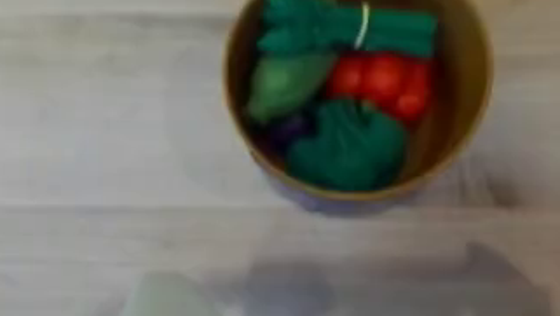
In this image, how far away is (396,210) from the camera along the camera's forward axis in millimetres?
403

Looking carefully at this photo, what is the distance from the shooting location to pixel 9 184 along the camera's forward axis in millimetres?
426

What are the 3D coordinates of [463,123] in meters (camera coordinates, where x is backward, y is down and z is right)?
(-0.341, -0.019, 0.098)

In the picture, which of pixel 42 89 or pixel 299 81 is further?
pixel 42 89

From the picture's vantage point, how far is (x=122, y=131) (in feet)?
1.411

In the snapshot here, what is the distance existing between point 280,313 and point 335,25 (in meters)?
0.177

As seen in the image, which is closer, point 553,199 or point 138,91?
point 553,199

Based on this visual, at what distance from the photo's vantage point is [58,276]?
407 mm

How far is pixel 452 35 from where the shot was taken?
358 mm

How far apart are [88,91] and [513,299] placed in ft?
1.016

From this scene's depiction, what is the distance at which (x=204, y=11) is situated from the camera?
449 millimetres

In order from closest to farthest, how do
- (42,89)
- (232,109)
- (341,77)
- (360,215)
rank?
(232,109)
(341,77)
(360,215)
(42,89)

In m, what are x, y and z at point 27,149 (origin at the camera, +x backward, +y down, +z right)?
(-0.432, -0.005, -0.170)

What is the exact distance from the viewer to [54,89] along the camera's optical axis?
44.1 cm

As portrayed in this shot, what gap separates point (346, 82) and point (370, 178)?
0.195 feet

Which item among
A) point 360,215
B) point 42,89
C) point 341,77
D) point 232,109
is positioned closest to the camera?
point 232,109

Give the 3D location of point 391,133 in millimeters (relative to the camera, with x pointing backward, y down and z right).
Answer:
(-349, -13, 61)

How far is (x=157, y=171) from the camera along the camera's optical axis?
421 mm

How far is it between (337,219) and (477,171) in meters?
0.095

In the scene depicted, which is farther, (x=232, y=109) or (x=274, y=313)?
(x=274, y=313)

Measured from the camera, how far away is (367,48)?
1.154 ft

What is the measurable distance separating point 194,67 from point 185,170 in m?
0.072
